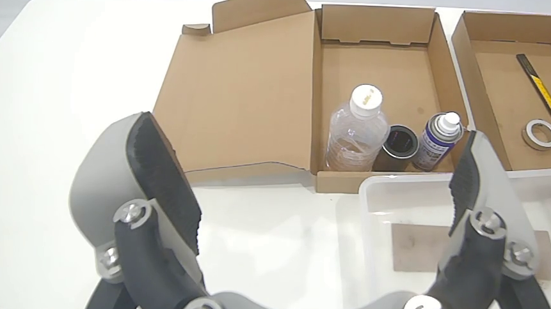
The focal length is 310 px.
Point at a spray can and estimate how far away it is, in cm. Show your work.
Position in the image: (443, 130)
Edges: (424, 129), (449, 151)
Span in pixels = √((449 − 424)² + (151 − 129)²) = 33 px
Actual span ≈ 4.0 cm
Distance = focal length × actual span ÷ span in pixels = 310 × 4.0 ÷ 33 = 37.6 cm
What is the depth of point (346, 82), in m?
0.537
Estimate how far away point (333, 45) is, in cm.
58.1
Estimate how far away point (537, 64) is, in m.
0.562
